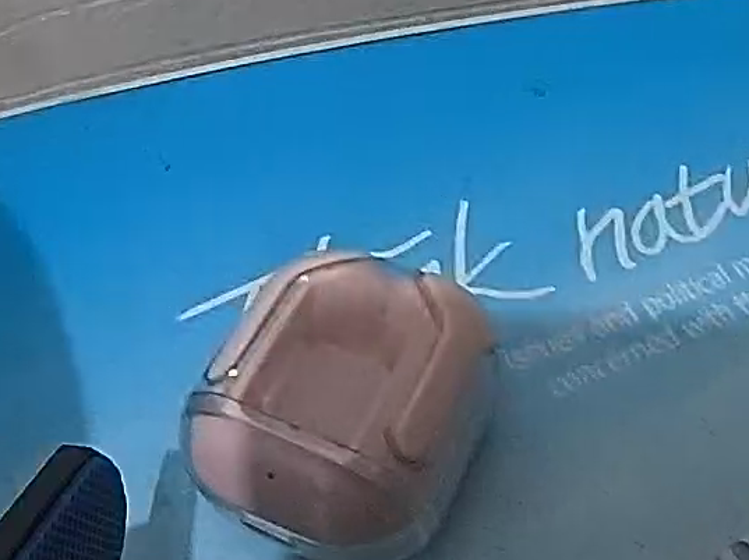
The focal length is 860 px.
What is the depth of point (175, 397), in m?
0.144
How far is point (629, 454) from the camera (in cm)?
13.8
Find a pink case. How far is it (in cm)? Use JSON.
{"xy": [339, 414], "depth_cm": 11.4}
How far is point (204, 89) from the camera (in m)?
0.199
